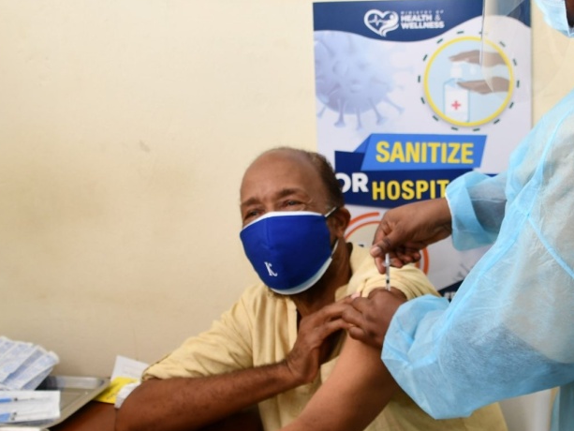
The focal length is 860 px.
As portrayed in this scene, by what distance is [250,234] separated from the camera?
170cm

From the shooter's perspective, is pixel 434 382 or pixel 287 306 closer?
pixel 434 382

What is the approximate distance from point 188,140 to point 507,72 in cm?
78

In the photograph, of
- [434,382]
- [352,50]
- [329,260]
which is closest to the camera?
[434,382]

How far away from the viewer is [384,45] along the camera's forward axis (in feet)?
6.52

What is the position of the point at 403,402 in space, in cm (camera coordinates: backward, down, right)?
(-160, 35, 22)

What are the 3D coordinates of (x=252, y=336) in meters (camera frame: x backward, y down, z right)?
(-1.85, 0.26, -0.07)

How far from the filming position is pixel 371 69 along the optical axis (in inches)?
78.9

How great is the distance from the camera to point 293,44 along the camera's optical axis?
203 cm

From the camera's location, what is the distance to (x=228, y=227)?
6.98 feet

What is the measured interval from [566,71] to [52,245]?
1323 millimetres

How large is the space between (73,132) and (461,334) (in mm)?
1353

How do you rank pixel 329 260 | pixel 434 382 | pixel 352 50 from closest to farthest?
pixel 434 382, pixel 329 260, pixel 352 50

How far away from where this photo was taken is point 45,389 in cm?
216

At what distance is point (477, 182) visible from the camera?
5.13 ft

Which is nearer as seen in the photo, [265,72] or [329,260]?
[329,260]

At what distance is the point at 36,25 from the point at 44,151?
30cm

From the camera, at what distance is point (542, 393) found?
5.55 ft

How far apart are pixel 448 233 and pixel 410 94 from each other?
488mm

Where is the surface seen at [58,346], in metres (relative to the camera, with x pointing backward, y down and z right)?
(-2.24, 0.33, -0.57)

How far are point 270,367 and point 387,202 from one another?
544 mm

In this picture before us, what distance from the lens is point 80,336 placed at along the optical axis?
223 cm
